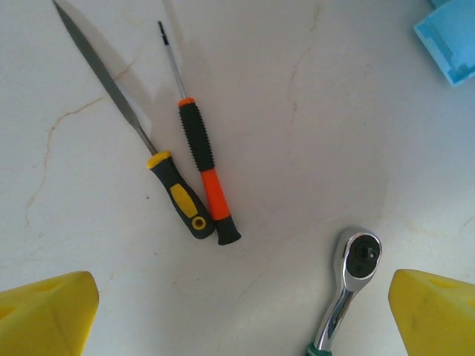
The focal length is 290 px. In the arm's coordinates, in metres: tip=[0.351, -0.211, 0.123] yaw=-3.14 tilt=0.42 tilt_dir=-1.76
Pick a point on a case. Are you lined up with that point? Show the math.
Case: pixel (449, 33)
Spot straight below the gripper: (230, 227)
Gap right in the image ≈ 0.136 m
Gap up in the image ≈ 0.119 m
Image right, in the arm's axes = (cos(yaw), sin(yaw)) = (cos(-3.14), sin(-3.14)) = (-1.000, -0.002)
Image up, in the arm's axes = (-sin(yaw), cos(yaw)) = (0.002, -1.000)
Move = gap right · image right + gap up · image up = 0.136 · (-1.000, -0.002) + 0.119 · (0.002, -1.000) = (-0.136, -0.119) m
Target = tip + move = (0.351, -0.211) + (-0.136, -0.119) = (0.215, -0.330) m
Distance to move = √((-0.136)² + (-0.119)²) = 0.181 m
Lined up (within 0.02 m)? 0.181 ≥ 0.02, so no
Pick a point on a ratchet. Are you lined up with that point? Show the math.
Ratchet: pixel (356, 263)
Spot straight below the gripper: (230, 227)
Gap right in the image ≈ 0.081 m
Gap up in the image ≈ -0.025 m
Image right, in the arm's axes = (cos(yaw), sin(yaw)) = (cos(-3.14), sin(-3.14)) = (-1.000, -0.002)
Image up, in the arm's axes = (-sin(yaw), cos(yaw)) = (0.002, -1.000)
Move = gap right · image right + gap up · image up = 0.081 · (-1.000, -0.002) + (-0.025) · (0.002, -1.000) = (-0.081, 0.025) m
Target = tip + move = (0.351, -0.211) + (-0.081, 0.025) = (0.270, -0.186) m
Distance to move = √((-0.081)² + 0.025²) = 0.085 m
Lined up (within 0.02 m)? 0.085 ≥ 0.02, so no
